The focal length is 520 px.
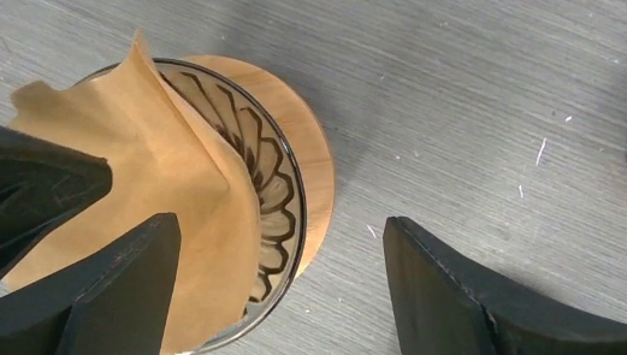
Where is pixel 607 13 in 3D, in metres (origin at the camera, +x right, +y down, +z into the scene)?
(0.171, -0.096, 0.307)

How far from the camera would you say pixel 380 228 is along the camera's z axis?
0.341 metres

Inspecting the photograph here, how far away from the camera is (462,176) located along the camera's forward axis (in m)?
0.330

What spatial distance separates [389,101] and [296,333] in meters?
0.168

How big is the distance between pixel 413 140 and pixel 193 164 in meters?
0.186

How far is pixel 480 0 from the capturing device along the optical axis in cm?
31.5

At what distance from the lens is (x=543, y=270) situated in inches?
13.07

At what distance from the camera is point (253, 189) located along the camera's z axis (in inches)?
6.83

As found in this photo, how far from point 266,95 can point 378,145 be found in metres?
0.123

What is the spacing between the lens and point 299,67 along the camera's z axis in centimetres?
33.4

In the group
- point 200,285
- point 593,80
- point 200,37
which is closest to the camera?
point 200,285

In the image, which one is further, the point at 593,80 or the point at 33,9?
the point at 33,9

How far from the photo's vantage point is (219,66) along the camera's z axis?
0.753 feet

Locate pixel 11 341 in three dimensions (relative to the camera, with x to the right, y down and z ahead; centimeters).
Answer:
(-3.7, 2.0, 6.2)

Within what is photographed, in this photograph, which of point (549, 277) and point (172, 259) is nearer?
point (172, 259)

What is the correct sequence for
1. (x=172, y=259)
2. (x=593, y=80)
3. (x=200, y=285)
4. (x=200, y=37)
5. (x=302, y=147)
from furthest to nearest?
1. (x=200, y=37)
2. (x=593, y=80)
3. (x=302, y=147)
4. (x=200, y=285)
5. (x=172, y=259)

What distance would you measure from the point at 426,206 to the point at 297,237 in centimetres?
16.9

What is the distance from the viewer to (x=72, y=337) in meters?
0.078

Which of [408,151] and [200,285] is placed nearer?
[200,285]

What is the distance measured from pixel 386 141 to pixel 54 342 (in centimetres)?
27.8

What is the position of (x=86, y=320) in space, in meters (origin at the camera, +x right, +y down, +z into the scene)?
(-0.037, 0.023, 0.083)

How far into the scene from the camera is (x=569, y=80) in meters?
0.315

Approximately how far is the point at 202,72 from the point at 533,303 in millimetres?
134
